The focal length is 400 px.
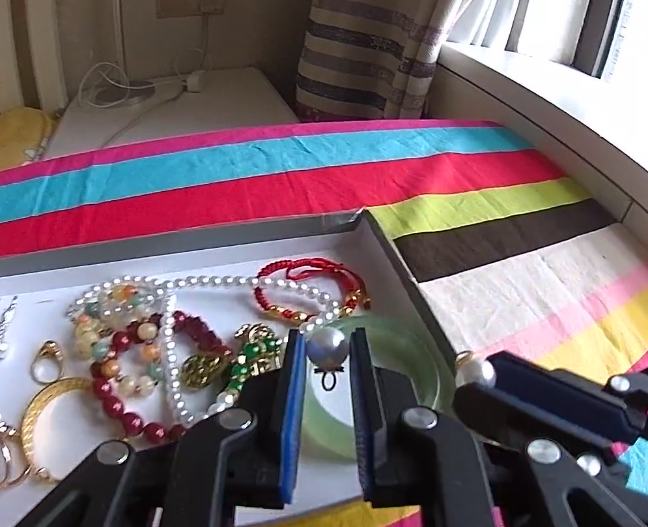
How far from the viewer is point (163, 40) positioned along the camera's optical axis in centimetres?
85.2

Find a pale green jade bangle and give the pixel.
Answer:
[395, 357]

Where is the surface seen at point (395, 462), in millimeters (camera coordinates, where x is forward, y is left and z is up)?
(73, -14, -40)

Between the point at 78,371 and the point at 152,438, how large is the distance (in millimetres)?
66

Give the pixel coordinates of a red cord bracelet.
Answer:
(269,272)

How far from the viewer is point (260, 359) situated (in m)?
0.19

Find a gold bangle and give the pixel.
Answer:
(53,422)

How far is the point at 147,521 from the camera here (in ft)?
0.21

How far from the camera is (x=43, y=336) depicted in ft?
0.65

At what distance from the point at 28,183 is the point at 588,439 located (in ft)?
1.44

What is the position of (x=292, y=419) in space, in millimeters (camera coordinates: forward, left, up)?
(85, 7, -35)

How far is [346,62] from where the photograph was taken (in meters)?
0.74

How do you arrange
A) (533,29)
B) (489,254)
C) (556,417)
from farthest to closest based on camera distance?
(533,29) > (489,254) > (556,417)

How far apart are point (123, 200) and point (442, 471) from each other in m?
0.32

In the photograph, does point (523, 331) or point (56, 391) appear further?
point (523, 331)

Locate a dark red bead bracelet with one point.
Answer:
(135, 396)

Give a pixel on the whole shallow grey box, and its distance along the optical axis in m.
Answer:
(174, 242), 0.237 m

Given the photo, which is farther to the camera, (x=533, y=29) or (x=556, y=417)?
(x=533, y=29)

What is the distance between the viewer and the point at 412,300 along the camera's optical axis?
0.737 ft

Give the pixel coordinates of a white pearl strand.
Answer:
(226,282)

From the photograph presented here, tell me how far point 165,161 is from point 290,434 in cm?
33.0

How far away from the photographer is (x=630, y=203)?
1.145 ft

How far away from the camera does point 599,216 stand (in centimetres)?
36.6
